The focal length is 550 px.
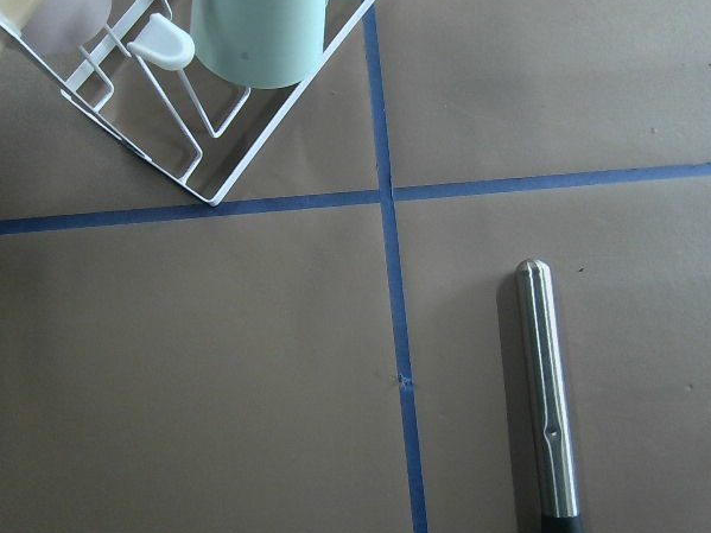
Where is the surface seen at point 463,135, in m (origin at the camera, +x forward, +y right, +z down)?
(0.407, 0.079, -0.096)

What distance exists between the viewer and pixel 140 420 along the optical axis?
37.6cm

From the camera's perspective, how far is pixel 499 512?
38.1cm

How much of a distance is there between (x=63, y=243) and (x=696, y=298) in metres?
0.46

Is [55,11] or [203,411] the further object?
[203,411]

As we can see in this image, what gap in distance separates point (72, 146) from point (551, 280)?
1.161 ft

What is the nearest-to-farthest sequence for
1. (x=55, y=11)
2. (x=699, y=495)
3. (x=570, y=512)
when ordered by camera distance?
(x=55, y=11) < (x=570, y=512) < (x=699, y=495)

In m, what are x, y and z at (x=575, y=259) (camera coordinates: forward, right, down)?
(0.401, 0.160, -0.005)

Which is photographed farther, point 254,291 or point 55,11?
point 254,291

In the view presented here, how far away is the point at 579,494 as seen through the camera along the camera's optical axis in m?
0.38

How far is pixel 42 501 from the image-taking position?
368 millimetres

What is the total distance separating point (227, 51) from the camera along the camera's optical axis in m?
0.29

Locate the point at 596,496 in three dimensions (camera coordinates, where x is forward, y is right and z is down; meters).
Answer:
(0.385, 0.170, 0.162)

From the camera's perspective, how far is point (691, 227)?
40.8 centimetres

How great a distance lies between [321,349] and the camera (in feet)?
1.27

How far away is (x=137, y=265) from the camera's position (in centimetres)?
38.7

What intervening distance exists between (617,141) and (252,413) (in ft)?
1.09

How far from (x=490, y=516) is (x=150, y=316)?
274 mm

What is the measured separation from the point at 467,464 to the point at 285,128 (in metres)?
0.27

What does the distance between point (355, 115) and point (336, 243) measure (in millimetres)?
95

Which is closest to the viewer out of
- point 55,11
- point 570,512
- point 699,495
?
point 55,11

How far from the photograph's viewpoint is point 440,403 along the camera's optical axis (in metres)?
0.39
